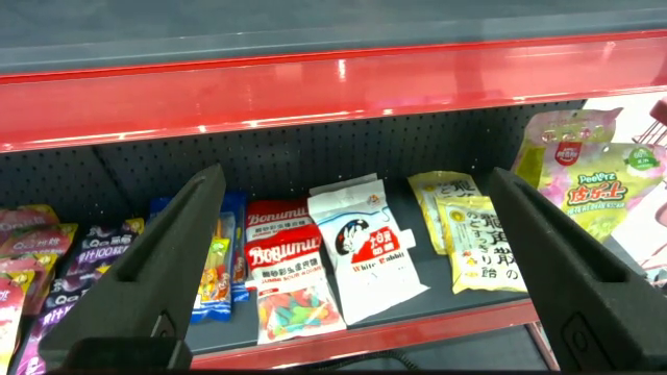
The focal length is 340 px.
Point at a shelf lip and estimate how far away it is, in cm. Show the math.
Location: (117, 104)
Opposite edges: (330, 52), (336, 120)
Apparent span = sqrt((336 - 330)**2 + (120 - 52)**2) = 68 px
Actual span ~ 3.7 cm
Depth = focal length * actual span / apparent span = 340 * 3.7 / 68 = 18.5 cm
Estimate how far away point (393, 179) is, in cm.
71.8
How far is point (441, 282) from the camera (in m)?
0.558
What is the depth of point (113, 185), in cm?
62.1
